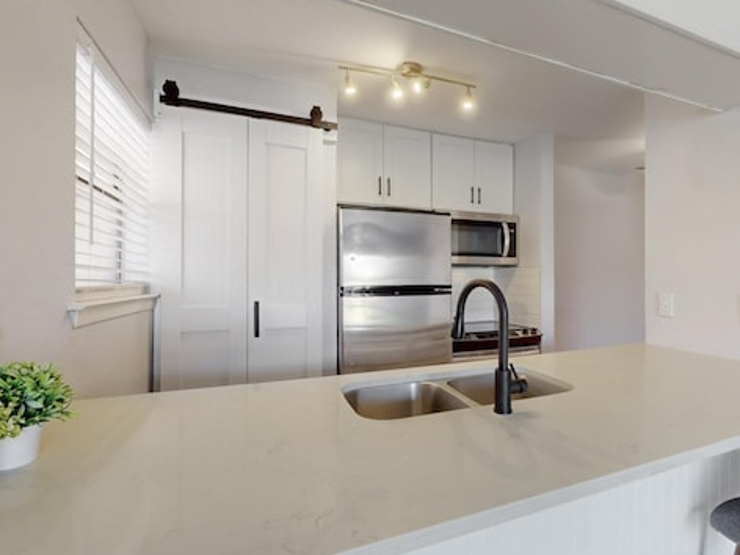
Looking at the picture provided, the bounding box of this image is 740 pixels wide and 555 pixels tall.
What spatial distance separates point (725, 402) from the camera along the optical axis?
3.24 ft

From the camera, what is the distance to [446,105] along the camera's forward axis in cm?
265

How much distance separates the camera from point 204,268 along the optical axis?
2.31 meters

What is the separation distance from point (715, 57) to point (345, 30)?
1.50m

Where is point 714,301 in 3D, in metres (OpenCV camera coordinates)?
(1.52, 0.11, 1.59)

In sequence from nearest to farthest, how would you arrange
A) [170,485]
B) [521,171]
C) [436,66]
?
1. [170,485]
2. [436,66]
3. [521,171]

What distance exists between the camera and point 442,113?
2.78m

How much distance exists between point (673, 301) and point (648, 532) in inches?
44.1

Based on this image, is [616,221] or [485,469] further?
[616,221]

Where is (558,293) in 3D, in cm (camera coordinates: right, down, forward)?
(198, 17, 393)

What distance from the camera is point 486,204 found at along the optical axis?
327 centimetres

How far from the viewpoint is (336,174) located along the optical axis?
8.83 ft

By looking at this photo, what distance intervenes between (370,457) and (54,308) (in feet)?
3.24

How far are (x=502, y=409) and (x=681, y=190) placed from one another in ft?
5.09

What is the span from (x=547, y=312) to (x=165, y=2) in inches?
118

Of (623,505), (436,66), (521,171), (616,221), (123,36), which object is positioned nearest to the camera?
(623,505)

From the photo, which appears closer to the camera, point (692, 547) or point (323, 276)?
point (692, 547)

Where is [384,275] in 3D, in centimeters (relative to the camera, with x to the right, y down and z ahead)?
(12, -1, 259)

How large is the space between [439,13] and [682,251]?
1.54m

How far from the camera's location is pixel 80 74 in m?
1.42

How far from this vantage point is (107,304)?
1567 millimetres

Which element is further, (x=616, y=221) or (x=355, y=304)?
(x=616, y=221)

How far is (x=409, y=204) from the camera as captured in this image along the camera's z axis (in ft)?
9.97
